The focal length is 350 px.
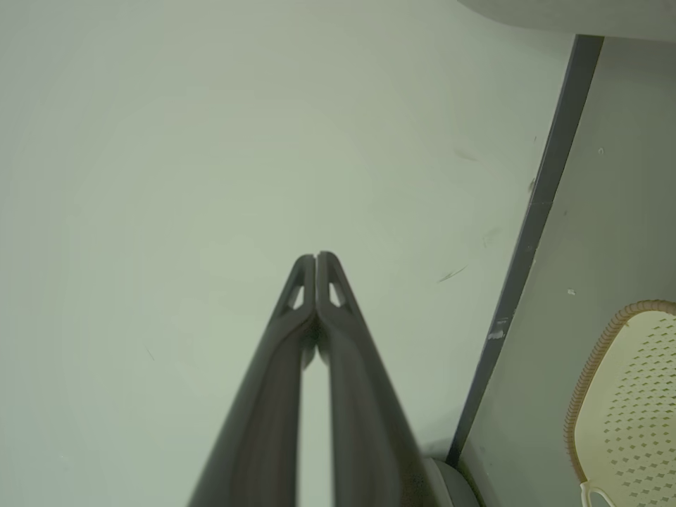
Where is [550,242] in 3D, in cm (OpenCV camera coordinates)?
(38.5, -2.0, 67.9)

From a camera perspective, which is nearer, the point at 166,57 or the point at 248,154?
the point at 166,57

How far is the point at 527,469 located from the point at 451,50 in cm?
88.2

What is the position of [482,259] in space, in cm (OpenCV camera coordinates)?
(27.7, 1.2, 71.1)

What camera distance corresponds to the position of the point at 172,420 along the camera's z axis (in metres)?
0.825

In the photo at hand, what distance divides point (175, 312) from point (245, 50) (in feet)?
1.541

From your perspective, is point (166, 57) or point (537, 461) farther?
point (537, 461)

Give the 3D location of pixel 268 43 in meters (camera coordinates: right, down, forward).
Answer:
(-0.085, -0.260, 0.424)

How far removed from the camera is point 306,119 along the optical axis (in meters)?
0.488

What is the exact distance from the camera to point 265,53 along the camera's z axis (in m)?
0.429

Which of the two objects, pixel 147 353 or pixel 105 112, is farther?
pixel 147 353

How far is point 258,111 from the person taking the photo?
0.468 meters

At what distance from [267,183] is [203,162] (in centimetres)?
10.0

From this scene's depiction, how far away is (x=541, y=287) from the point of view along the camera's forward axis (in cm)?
71.8

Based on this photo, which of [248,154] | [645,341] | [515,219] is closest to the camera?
[645,341]

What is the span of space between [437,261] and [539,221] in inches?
7.55

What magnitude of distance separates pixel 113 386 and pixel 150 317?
0.230 meters

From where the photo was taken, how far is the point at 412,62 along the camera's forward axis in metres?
0.474

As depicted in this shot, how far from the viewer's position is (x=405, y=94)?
49.7 centimetres

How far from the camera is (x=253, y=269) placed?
623 mm

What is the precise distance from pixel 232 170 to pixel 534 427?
0.811 meters

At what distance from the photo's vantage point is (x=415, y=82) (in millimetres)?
491

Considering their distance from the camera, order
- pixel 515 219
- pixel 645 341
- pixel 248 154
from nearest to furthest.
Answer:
pixel 645 341, pixel 248 154, pixel 515 219
